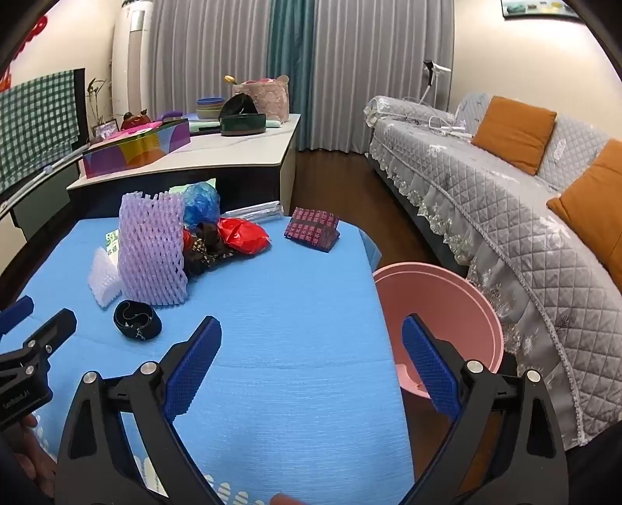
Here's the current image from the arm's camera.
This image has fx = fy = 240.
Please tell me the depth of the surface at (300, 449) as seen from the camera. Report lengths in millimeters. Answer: I'd estimate 146 millimeters.
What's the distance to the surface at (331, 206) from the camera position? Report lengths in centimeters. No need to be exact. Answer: About 119 centimeters.
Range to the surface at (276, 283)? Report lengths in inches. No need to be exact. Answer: It's roughly 12 inches from the lens.
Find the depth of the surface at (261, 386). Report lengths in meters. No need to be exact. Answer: The camera is 0.19 meters from the surface at (261, 386).
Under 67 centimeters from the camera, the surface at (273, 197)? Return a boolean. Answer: true
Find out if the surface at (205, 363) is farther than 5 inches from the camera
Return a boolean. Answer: false
